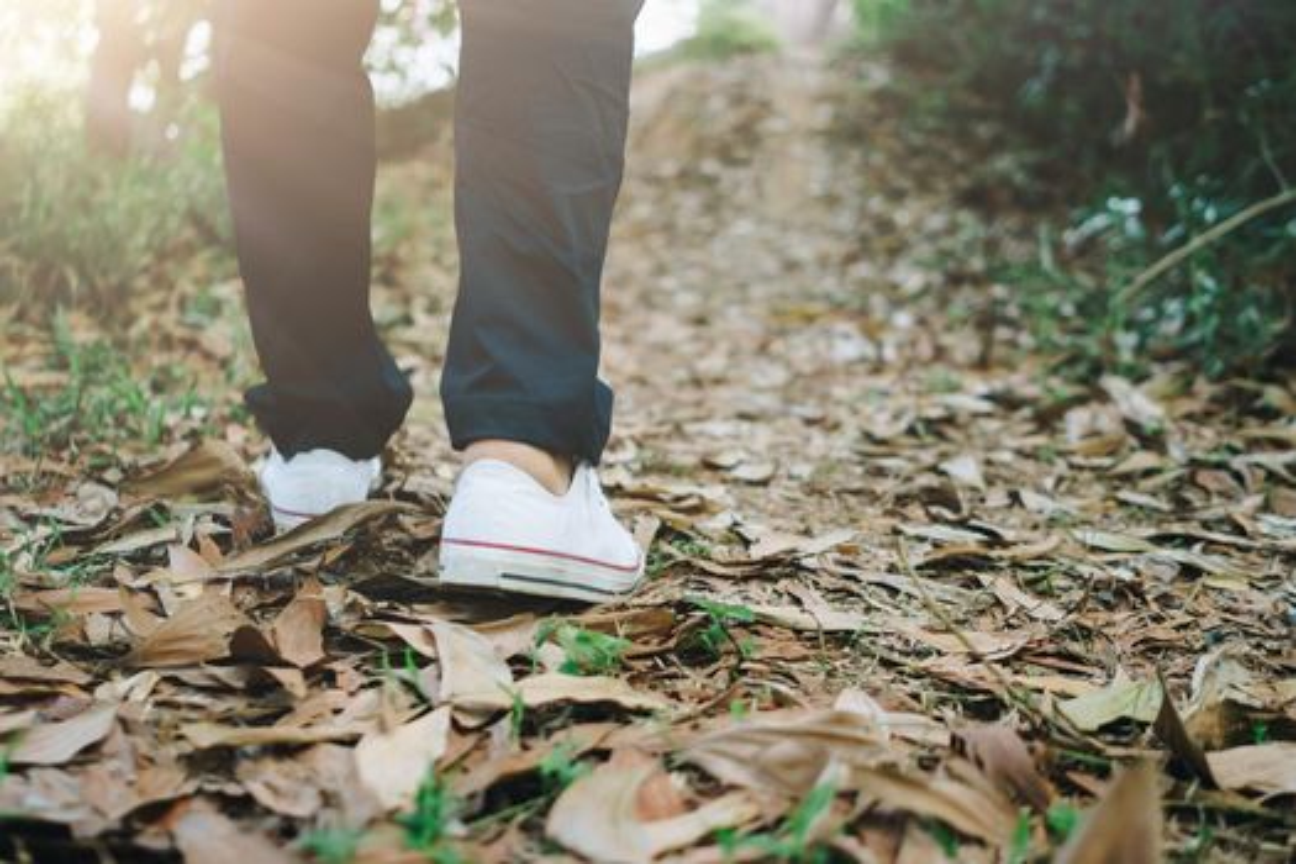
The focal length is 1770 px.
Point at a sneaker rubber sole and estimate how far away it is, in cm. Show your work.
Pixel: (534, 573)
Opposite edges: (443, 561), (638, 586)
Apparent size = √((638 − 443)² + (586 − 561)²) = 197 px
True size ≈ 13.6 cm
Depth = focal length × true size / apparent size = 1770 × 13.6 / 197 = 122.2 cm
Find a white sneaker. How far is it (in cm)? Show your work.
Pixel: (536, 536)
Opposite edges: (445, 517), (643, 564)
Apparent size = √((643 − 445)² + (564 − 517)²) = 204 px
True size ≈ 14.1 cm
Depth = focal length × true size / apparent size = 1770 × 14.1 / 204 = 122.3 cm
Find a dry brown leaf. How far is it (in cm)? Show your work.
Pixel: (788, 749)
Opposite edges: (685, 759), (884, 741)
Apparent size = √((884 − 685)² + (759 − 741)²) = 200 px
True size ≈ 11.8 cm
Depth = focal length × true size / apparent size = 1770 × 11.8 / 200 = 104.4 cm
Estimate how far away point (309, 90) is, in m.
1.31
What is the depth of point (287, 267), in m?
1.35
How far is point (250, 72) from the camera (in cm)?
130.2
